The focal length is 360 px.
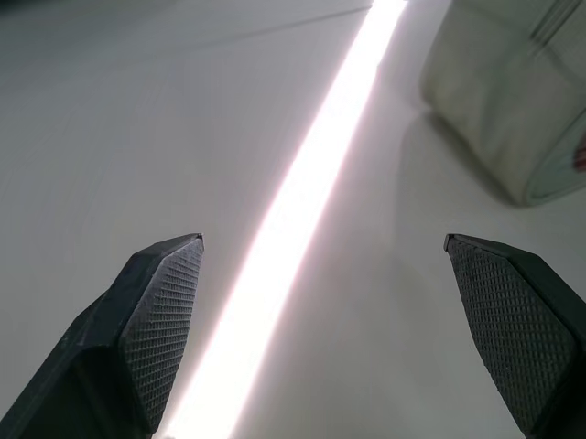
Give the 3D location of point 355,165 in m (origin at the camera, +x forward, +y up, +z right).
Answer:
(0.204, 0.031, 0.035)

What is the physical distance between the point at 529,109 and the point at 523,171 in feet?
0.093

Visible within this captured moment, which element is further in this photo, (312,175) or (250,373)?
(312,175)

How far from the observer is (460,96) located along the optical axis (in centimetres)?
19.6

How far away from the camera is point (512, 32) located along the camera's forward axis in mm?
158

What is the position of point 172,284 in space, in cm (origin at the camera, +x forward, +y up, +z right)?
(7.9, -1.4, -2.7)

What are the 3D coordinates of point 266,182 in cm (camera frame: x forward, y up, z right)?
(19.6, 2.1, -1.5)

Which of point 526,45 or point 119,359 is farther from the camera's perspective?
point 526,45

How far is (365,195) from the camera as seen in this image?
19.0cm

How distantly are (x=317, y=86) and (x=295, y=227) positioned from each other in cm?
12.1

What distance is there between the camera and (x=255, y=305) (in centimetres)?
15.1

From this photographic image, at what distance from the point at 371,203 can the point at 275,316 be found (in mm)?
78

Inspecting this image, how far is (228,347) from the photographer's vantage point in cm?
14.0

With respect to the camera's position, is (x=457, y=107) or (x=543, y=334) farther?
(x=457, y=107)

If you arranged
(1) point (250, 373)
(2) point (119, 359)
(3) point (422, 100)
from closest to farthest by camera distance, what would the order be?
(2) point (119, 359) < (1) point (250, 373) < (3) point (422, 100)

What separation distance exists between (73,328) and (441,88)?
0.213m

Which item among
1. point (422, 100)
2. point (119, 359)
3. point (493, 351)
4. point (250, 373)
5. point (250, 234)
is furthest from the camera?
point (422, 100)

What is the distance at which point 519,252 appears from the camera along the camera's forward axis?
3.01 inches

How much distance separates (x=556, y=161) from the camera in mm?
161

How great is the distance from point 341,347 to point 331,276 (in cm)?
3.2

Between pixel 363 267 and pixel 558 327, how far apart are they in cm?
10.2

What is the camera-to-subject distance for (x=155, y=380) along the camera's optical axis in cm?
6.8

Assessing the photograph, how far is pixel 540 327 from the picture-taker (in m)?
0.064
